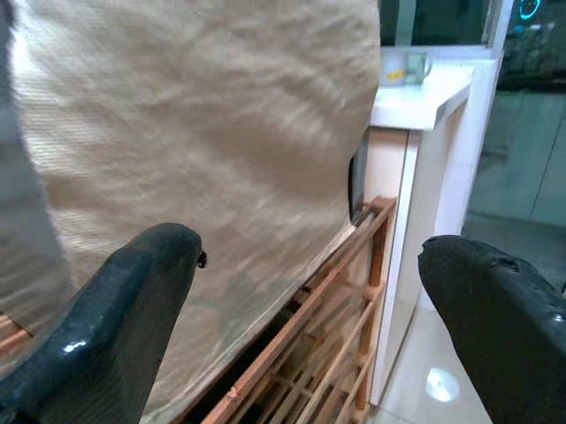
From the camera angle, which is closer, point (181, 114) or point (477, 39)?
point (181, 114)

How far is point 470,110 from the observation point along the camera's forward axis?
0.946 m

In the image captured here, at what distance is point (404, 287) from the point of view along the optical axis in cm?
84.8

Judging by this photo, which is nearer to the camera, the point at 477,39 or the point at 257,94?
the point at 257,94

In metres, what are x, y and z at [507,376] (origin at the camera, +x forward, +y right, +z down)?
(0.069, 0.043, 0.033)

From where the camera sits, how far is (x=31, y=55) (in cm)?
14.8

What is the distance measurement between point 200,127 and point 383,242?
54.2cm

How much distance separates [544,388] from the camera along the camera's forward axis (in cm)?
6.1

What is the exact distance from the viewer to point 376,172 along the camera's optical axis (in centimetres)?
63.0

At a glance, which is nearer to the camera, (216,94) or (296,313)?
(216,94)

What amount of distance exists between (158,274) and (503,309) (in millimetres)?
69

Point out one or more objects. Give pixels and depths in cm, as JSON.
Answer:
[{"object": "beige cloth", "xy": [195, 159], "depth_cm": 22.4}]

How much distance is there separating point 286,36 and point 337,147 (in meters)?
0.154

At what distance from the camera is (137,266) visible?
70mm

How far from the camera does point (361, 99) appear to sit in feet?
1.301

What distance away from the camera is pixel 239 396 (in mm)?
318

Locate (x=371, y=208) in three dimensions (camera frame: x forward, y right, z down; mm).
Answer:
(620, 151, 2)

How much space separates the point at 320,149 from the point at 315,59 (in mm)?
88
